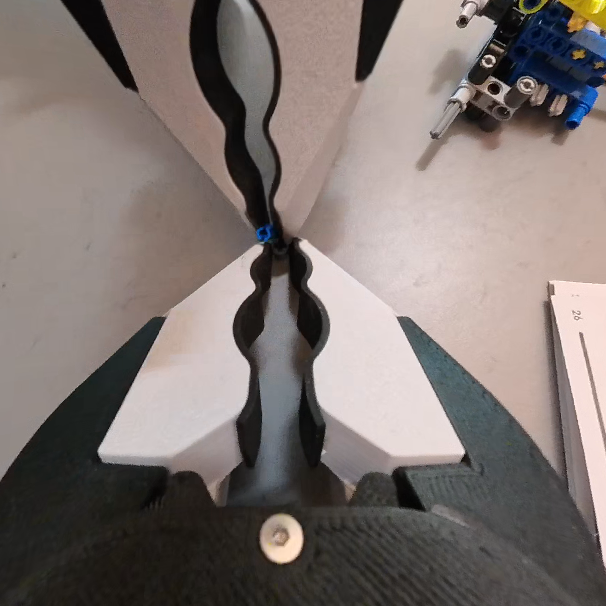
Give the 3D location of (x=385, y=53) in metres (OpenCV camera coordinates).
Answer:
(0.038, -0.118, 0.169)

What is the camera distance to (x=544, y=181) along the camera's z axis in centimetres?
14.9

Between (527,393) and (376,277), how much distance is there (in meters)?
0.064

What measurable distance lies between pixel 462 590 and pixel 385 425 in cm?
2.6

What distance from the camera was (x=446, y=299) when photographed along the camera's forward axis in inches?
5.65

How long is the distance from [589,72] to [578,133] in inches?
1.01

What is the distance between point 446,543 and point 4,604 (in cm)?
5.5

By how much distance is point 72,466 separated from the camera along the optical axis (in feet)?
0.201

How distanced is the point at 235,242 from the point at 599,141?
151 millimetres

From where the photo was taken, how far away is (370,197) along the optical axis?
15.5cm

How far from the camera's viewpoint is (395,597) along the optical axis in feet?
0.156

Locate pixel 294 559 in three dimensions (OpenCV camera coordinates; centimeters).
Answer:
(-0.1, 3.3, 5.0)

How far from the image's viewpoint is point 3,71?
0.191 m

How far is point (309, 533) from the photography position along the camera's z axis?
2.07 inches

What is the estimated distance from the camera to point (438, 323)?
142 mm

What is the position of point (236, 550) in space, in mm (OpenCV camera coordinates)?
(-9, 32, 50)

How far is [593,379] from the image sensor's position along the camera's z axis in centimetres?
12.7
